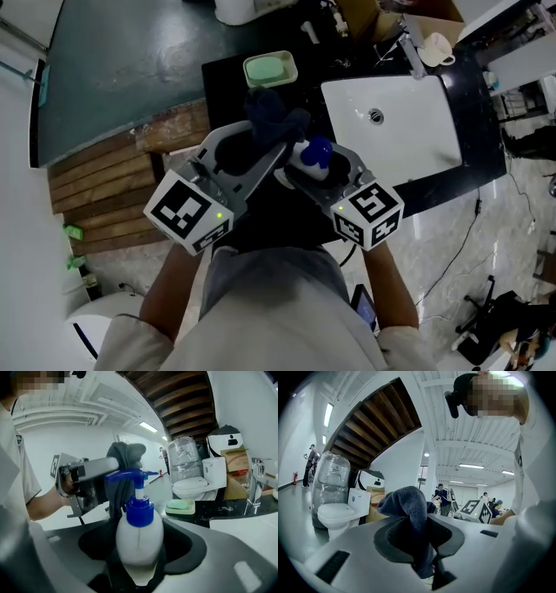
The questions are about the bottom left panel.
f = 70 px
Operator: The cloth @ (123, 463) or the white soap dispenser @ (139, 541), which one's closer?
A: the cloth
B: the white soap dispenser
Robot: B
Operator: Distance of pixel (201, 517) from the lens?
A: 58 mm
B: 106 mm
C: 194 mm
D: 32 mm
Robot: C
Operator: Pixel (154, 493): how much farther than pixel (211, 491)?
A: 698 mm
B: 1317 mm
C: 2484 mm
D: 4684 mm
Robot: B
Operator: How far back from the lens is pixel (96, 431)?
A: 789 mm
B: 1560 mm
C: 399 mm
D: 3084 mm
Robot: B
